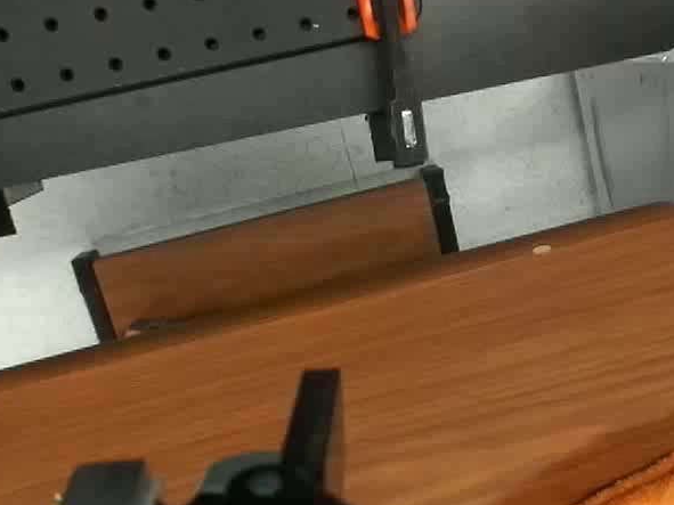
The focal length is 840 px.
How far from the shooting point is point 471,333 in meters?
0.51

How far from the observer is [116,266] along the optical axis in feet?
3.97

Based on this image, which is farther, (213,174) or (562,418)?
(213,174)

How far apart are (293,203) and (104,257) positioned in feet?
0.90

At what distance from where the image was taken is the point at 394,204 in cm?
121.1

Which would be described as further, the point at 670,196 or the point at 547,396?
the point at 670,196

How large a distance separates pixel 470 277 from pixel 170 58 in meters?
0.21

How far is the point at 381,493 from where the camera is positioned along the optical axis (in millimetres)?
528

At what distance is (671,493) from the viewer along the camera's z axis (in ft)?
1.66

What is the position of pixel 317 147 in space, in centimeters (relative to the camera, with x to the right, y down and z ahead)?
(-2.6, -15.1, 123.7)

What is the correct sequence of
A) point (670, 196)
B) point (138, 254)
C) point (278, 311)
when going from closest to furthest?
point (278, 311) → point (670, 196) → point (138, 254)

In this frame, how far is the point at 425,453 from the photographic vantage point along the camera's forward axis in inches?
20.64

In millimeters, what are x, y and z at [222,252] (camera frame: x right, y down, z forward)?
(-159, 2, 1211)

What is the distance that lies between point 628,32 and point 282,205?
81.4 centimetres

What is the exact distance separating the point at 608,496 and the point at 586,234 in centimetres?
17.4

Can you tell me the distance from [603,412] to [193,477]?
0.26m

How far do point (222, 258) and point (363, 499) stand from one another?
722 mm

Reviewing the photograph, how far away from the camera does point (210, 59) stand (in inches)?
18.41

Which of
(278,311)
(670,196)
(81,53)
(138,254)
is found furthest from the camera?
(138,254)

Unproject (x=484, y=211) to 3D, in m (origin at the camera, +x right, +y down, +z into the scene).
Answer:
(0.226, -0.063, 1.272)

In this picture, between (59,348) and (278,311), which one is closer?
(278,311)

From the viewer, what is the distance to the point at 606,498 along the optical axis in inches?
20.58

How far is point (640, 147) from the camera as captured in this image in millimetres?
1021
